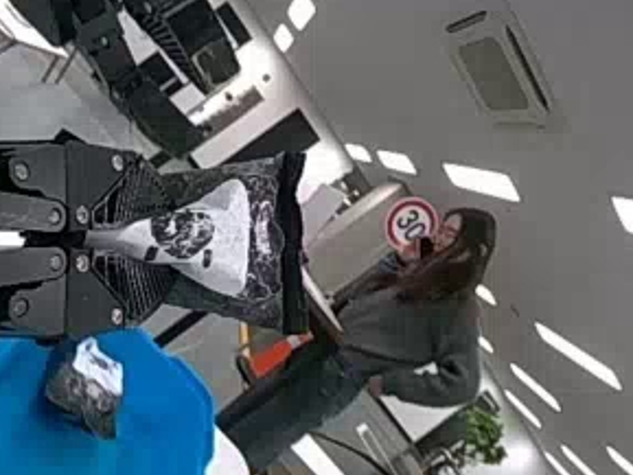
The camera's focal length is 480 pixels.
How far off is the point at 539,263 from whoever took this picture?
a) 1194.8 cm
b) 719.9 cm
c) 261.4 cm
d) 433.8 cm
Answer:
d
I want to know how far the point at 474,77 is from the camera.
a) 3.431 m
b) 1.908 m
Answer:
a
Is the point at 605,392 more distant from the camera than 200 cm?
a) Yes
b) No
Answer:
a
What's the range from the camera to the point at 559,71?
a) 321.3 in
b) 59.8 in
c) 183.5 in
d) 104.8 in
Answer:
d
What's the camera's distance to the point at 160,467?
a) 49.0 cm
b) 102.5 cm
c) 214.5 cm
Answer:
a
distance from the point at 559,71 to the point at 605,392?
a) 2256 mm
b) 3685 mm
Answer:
b
